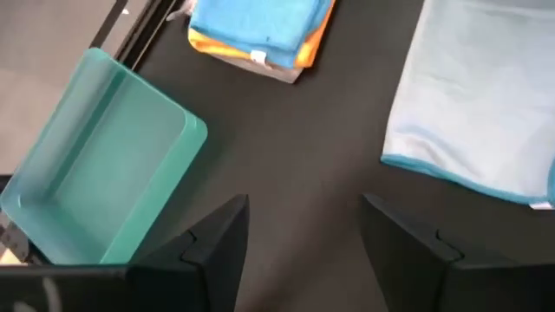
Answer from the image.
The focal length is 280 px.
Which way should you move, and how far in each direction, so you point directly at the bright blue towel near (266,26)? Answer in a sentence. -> Depth aside, aligning with the bright blue towel near (266,26) needs a move of 27 millimetres to the left and 89 millimetres up.
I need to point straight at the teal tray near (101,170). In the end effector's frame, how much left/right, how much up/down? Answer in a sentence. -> Aligning the claw with the teal tray near (101,170) in the gripper's own frame takes 280 millimetres to the left and 104 millimetres down.
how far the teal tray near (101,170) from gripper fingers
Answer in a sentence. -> Measured from the fingertips, the teal tray is 417 millimetres away.
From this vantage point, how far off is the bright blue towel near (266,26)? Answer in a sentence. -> The distance between the camera and the bright blue towel near (266,26) comes out to 327 millimetres.
